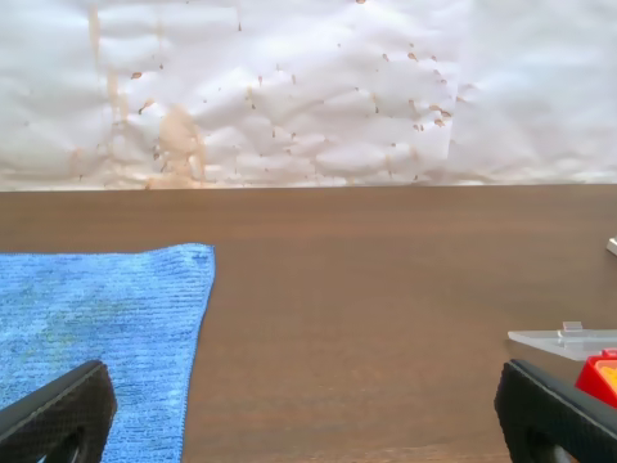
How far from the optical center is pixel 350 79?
56.5 centimetres

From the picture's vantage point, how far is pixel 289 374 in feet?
1.041

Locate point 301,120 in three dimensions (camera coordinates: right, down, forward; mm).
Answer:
(-10, -156, 585)

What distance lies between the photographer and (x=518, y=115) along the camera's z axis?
611mm

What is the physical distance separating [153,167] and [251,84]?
0.185 metres

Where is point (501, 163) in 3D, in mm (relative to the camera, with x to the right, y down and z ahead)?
(295, -103, 644)

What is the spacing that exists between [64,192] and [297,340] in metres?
0.443

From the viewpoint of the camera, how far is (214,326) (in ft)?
1.181

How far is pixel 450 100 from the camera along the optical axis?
592 millimetres

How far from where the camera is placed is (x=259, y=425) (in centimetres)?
27.8

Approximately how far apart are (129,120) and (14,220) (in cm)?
19.4

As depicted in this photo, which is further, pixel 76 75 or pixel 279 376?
pixel 76 75

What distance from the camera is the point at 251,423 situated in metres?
0.279

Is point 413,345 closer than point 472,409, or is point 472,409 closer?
point 472,409

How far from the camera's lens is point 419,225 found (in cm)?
52.9

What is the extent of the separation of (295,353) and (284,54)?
1.280ft

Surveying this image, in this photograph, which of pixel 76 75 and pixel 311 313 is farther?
pixel 76 75
